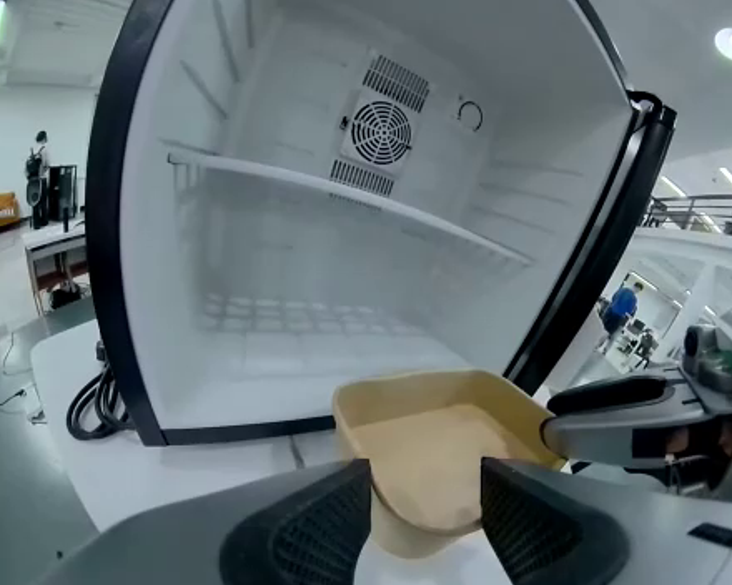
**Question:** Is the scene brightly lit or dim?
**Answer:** Brightly lit

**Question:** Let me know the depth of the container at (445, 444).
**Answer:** 5.1 in

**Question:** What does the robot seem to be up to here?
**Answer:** Handling a tan bin by an open fridge

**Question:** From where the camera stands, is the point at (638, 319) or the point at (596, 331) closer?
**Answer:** The point at (596, 331)

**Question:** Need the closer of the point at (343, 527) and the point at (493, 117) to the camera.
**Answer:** The point at (343, 527)

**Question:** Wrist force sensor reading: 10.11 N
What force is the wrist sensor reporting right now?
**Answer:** The wrist force sensor is reporting 10.11 N.

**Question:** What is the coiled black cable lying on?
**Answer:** The white tabletop

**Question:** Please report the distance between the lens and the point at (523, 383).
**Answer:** 10.9 in

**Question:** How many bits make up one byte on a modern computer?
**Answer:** Eight bits

